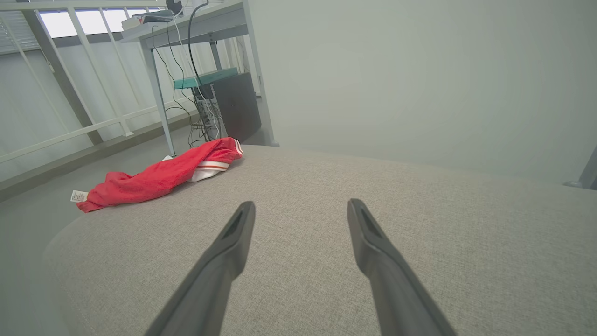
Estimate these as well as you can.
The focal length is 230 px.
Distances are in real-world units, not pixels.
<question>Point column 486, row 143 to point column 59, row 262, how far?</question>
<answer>around 95.3 centimetres</answer>
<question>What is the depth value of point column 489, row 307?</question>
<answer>around 18.9 centimetres</answer>
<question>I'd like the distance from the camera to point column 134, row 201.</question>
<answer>around 43.7 centimetres</answer>
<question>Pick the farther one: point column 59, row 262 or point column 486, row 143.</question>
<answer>point column 486, row 143</answer>
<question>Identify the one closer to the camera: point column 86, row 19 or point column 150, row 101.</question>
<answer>point column 86, row 19</answer>
